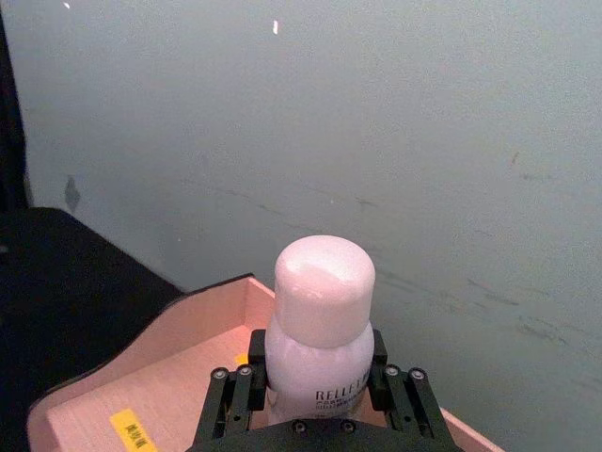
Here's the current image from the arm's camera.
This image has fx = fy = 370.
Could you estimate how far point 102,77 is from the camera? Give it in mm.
It's about 568 mm away.
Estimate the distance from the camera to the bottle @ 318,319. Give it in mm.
119 mm or so.
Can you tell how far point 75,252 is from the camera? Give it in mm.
Estimated at 619 mm.
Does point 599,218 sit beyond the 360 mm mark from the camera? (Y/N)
N
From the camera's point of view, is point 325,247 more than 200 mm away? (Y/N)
N
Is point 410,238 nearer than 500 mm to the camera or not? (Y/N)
Y
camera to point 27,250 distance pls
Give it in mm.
Roughly 606 mm from the viewpoint.
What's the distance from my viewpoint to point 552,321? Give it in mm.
Point 552,321 sits about 270 mm away.
